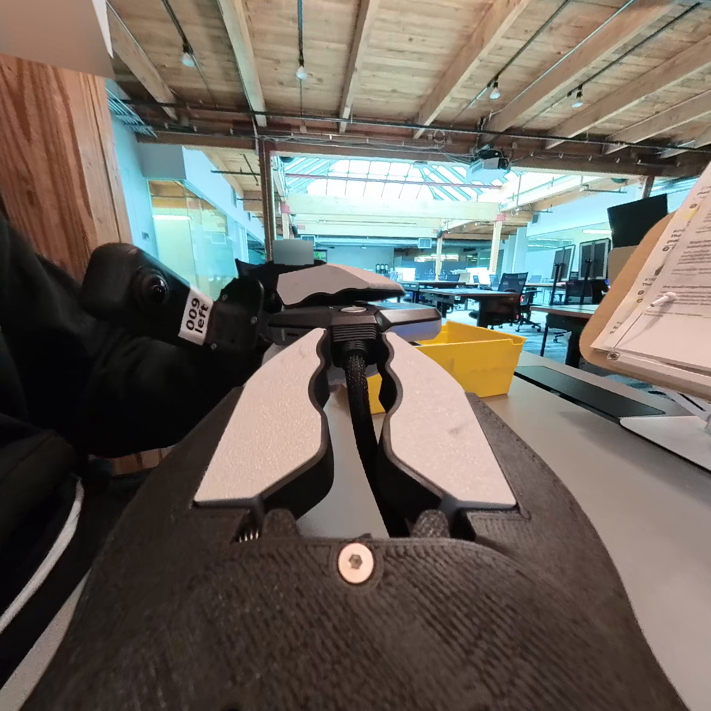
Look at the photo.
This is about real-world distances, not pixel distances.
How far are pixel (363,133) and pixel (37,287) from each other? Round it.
about 583 cm
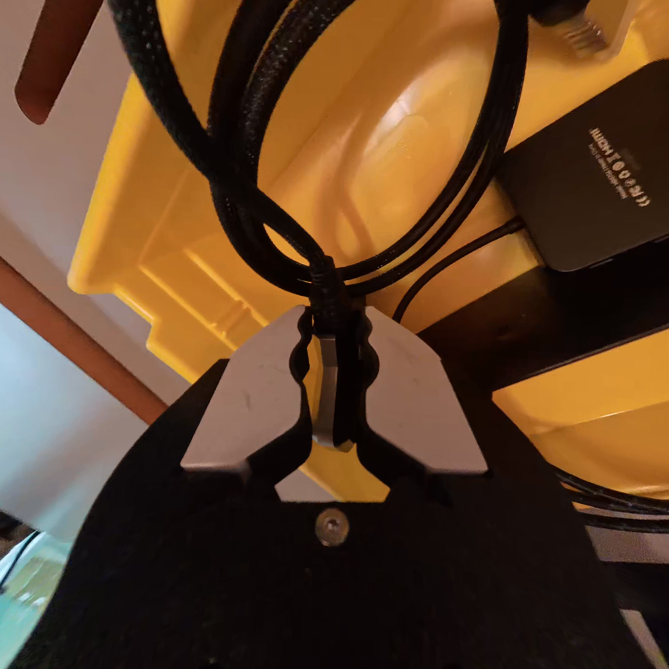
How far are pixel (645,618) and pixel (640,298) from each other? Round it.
about 50 cm
